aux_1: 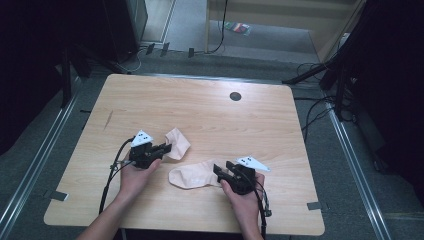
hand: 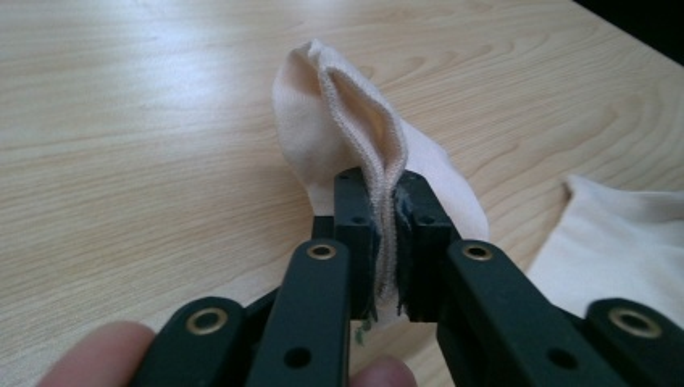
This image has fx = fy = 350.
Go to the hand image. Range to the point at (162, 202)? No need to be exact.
Maybe 136 mm.
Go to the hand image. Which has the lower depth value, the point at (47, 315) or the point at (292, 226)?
That would be the point at (47, 315).
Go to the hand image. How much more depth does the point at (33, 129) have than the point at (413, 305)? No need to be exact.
It's 58 mm deeper.
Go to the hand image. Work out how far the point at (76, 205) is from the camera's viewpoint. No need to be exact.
Roughly 128 mm.
